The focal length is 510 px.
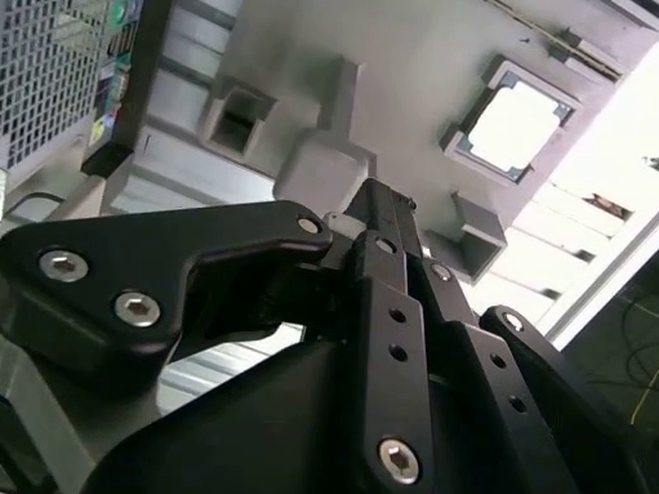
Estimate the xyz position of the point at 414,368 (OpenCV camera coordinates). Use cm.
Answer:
(1.4, 2.0, 8.3)

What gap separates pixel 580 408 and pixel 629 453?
0.01m

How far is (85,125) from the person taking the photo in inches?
10.80

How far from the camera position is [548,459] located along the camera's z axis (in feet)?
0.25

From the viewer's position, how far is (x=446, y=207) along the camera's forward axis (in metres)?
0.35

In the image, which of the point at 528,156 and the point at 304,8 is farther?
the point at 528,156

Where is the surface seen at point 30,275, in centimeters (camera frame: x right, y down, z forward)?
(-4.0, 0.4, 7.0)

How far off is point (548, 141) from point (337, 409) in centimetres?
29.0

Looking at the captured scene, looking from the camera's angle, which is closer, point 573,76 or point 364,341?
point 364,341

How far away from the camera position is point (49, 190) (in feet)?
0.86

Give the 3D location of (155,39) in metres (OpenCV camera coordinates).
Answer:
(-0.099, -0.118, 0.288)

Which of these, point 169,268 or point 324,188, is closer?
point 169,268

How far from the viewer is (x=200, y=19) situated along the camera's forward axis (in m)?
0.30

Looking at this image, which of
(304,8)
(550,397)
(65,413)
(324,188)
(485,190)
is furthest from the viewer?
(485,190)

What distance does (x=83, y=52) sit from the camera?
0.767 feet

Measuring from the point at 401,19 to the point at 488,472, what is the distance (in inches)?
10.43

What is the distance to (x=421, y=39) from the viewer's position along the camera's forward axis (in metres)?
0.29

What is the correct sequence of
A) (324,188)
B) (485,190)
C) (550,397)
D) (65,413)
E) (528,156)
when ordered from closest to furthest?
(65,413), (550,397), (324,188), (528,156), (485,190)

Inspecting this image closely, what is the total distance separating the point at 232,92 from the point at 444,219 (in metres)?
0.16

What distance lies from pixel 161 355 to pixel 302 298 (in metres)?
0.05

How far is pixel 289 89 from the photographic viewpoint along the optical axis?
31.1 centimetres

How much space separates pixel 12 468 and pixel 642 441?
7.215 feet

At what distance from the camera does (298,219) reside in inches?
4.69
